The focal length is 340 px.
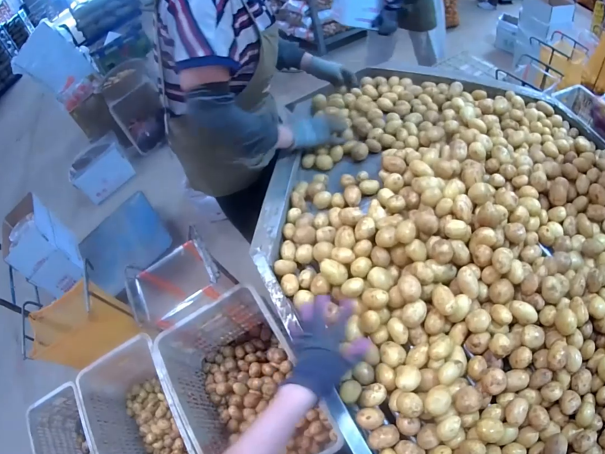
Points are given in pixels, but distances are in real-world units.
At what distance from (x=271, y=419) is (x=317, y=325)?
0.17 metres

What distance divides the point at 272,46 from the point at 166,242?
107.8 cm

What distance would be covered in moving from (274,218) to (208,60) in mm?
358

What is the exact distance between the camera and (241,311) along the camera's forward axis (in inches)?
40.13

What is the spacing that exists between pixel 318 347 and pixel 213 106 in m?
0.48

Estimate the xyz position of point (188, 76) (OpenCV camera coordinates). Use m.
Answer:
(-0.215, -0.291, 0.581)

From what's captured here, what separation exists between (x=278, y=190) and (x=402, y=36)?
4.810 feet

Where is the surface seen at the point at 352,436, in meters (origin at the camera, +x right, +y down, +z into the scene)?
(0.076, 0.312, 0.437)

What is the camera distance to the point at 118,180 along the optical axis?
2116 mm

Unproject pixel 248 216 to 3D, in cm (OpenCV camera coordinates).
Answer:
(-17.2, -3.5, 106.6)

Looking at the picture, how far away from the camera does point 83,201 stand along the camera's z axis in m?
2.13

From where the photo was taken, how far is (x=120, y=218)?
65.91 inches

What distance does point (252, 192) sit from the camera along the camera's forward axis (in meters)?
1.01

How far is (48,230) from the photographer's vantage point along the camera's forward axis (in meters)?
1.36

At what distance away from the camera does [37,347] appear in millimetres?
836

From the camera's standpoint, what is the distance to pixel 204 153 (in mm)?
754

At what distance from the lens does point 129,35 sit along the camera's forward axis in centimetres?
186.6

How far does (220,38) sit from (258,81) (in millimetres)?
205
